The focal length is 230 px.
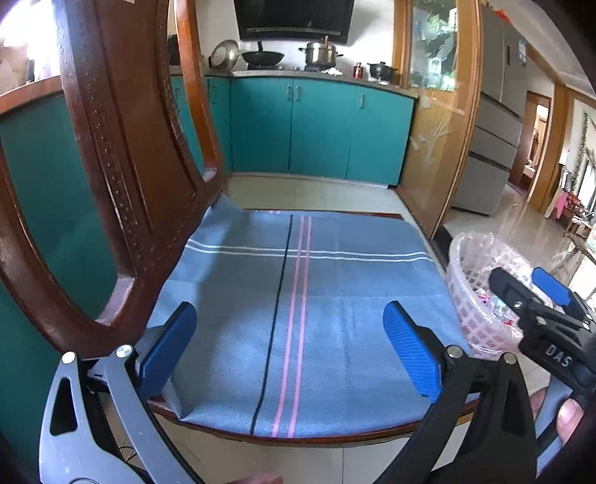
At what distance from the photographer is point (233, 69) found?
132.9cm

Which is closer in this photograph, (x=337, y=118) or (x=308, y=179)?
(x=337, y=118)

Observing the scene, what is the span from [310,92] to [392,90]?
0.553 meters

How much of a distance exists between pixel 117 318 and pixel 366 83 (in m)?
1.596

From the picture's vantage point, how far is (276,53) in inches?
47.06

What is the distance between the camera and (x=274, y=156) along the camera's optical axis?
1.517 m

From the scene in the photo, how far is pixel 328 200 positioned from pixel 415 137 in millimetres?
776

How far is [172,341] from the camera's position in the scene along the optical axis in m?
0.079

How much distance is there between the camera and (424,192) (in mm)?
1205

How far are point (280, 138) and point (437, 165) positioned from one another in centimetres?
101.0

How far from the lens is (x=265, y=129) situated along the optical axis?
139.9 cm

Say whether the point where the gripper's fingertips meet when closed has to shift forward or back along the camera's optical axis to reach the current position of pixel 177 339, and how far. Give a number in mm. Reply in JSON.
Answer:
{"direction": "back", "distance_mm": 47}

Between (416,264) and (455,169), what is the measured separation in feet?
2.967

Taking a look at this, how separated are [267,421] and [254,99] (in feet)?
5.118

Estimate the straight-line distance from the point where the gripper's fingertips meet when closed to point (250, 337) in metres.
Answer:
0.143

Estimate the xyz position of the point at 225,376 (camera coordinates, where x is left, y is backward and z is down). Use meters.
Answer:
(0.065, -0.200, 0.142)

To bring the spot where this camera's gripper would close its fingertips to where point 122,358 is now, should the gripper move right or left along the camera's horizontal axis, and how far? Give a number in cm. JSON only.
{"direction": "left", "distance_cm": 5.7}

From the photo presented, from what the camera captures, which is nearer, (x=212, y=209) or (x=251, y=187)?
(x=212, y=209)

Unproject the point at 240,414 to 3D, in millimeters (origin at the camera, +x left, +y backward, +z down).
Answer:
(44, -160, 159)

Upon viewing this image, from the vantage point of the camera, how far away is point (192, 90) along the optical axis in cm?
30.1

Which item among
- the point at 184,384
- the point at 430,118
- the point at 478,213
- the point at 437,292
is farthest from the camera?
the point at 478,213

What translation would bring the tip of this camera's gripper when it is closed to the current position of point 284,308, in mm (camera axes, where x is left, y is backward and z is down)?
(5, -148, 51)

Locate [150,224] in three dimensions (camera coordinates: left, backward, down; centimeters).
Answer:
(14.7, -21.3, -1.6)

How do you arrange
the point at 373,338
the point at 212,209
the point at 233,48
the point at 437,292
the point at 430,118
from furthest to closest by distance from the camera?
the point at 233,48 → the point at 430,118 → the point at 212,209 → the point at 437,292 → the point at 373,338

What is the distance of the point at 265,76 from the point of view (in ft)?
3.850

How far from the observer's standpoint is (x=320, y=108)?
4.252 ft

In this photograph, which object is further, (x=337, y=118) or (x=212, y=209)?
(x=337, y=118)
